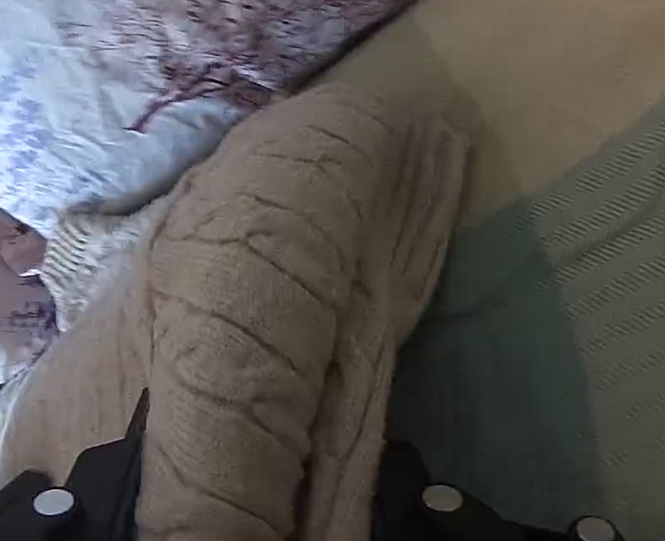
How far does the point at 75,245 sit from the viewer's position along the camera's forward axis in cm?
23.9

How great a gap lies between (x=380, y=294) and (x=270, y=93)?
108mm

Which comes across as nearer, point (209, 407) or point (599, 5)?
point (209, 407)

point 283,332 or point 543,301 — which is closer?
point 283,332

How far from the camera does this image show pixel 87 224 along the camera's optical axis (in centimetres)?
23.7

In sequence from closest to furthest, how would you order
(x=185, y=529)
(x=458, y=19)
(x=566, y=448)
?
1. (x=185, y=529)
2. (x=566, y=448)
3. (x=458, y=19)

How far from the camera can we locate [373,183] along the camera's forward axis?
0.356 ft

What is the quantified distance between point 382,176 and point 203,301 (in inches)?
1.90

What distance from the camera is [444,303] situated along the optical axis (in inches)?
5.14

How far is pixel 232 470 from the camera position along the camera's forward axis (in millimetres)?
78

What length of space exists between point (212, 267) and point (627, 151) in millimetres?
92

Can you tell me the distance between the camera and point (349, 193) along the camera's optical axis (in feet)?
0.34

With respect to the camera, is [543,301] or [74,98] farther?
[74,98]

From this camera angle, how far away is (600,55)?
10.6 cm

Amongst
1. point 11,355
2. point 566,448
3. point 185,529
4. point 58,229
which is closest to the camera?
point 185,529

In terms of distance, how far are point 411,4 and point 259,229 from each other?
10.7cm

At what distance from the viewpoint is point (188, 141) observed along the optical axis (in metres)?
0.20

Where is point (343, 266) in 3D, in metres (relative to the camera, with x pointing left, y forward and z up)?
(-0.002, 0.097, 0.001)

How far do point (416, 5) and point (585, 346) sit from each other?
11.3 cm

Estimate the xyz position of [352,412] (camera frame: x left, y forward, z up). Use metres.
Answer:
(-0.004, 0.093, -0.026)

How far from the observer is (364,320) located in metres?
0.10

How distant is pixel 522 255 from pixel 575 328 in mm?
22

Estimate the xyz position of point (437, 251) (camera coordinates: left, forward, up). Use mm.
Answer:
(-25, 122, 4)
